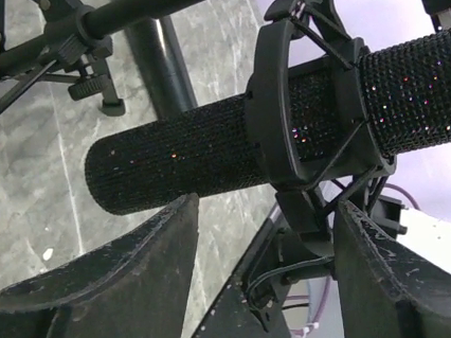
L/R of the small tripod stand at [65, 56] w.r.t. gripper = left
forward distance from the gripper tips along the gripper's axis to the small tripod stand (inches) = 4
